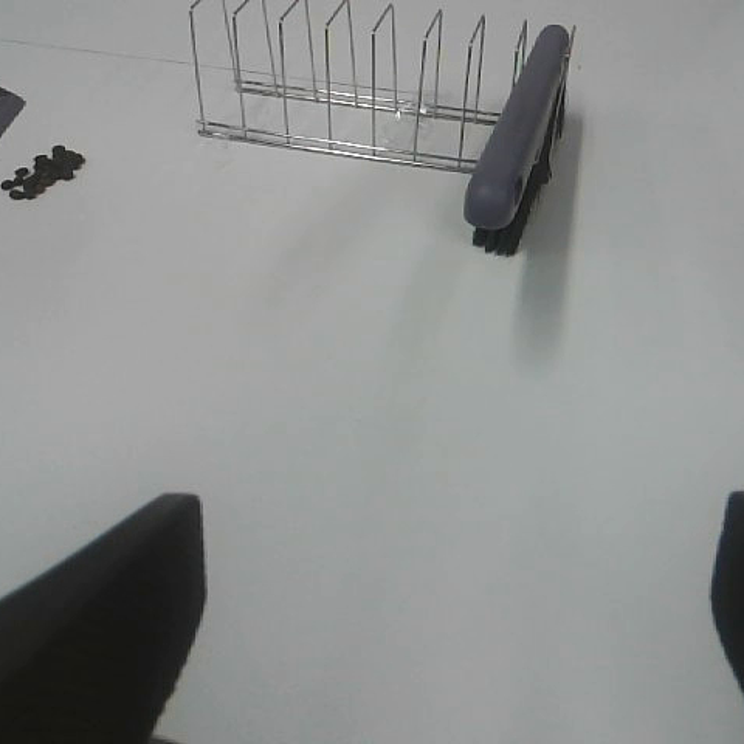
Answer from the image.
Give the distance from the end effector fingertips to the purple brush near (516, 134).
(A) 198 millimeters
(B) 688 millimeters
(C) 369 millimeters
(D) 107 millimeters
C
